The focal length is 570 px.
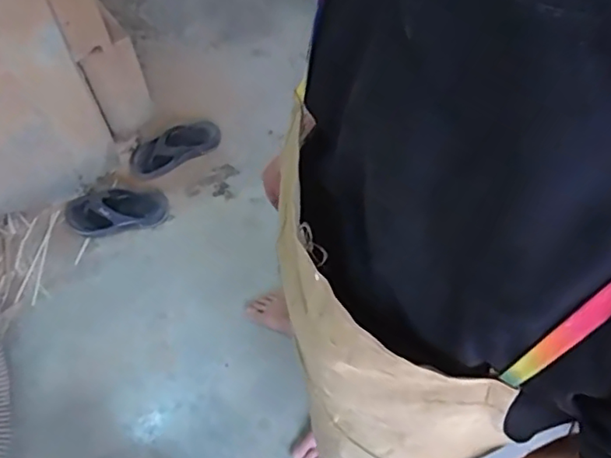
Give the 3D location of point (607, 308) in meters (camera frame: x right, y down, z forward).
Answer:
(0.103, 0.027, 0.200)

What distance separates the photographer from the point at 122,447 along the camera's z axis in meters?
1.35

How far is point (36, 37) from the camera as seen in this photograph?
117.6cm

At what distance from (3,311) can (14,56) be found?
0.70 meters

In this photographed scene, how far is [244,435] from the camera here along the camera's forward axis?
1360mm

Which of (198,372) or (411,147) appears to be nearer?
(411,147)

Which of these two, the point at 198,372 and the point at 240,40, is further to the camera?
the point at 240,40

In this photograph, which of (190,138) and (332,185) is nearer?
(332,185)

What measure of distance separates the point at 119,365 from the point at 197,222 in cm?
45.5

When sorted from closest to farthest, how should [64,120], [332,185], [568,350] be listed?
1. [568,350]
2. [332,185]
3. [64,120]

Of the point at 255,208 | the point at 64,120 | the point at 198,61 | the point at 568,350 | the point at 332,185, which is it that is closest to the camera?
the point at 568,350

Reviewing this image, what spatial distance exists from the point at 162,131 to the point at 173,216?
0.30 m

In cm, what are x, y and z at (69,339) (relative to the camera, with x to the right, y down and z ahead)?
(-61.8, 29.0, 144.5)

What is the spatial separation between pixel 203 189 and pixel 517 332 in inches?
59.28

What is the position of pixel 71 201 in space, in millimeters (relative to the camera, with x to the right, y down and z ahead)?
(-690, -83, 1623)

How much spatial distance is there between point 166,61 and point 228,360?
1.03 metres

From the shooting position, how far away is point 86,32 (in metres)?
1.29

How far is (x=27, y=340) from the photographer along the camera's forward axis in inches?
56.60

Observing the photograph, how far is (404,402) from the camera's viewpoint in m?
0.42

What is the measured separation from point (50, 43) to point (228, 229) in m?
0.68

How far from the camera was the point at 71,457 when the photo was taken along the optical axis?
132.4 cm

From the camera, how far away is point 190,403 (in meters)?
1.39

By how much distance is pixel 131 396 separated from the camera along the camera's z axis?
1.41 m
